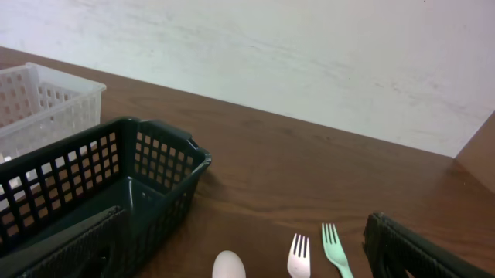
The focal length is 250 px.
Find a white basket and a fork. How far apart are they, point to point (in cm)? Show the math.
White basket: pixel (43, 113), depth ~ 26.5 cm
Fork: pixel (298, 262), depth ~ 28.0 cm
Gap in the image plane ~ 32.1 cm
Depth gap = 28.0 - 26.5 = 1.5 cm
Total distance = sqrt(gap in the image plane**2 + depth gap**2) = sqrt(32.1**2 + 1.5**2) = 32.1 cm
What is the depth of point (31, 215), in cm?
22.8
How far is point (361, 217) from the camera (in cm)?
36.9
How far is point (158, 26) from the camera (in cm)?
52.5
